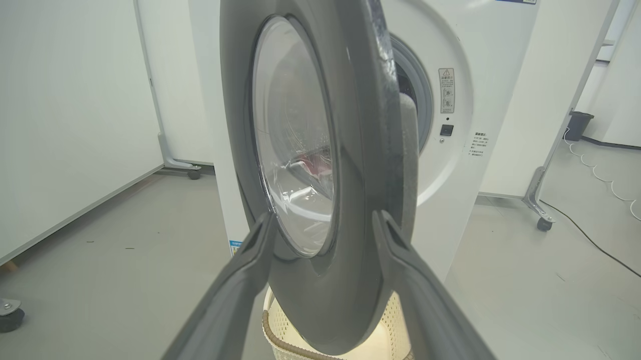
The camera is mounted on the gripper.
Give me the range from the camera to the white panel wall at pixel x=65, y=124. 757 millimetres or so.
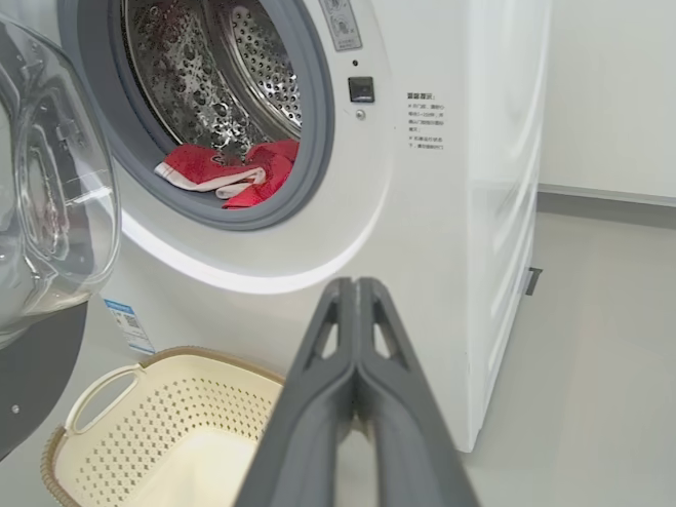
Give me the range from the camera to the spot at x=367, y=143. 460 millimetres or so.
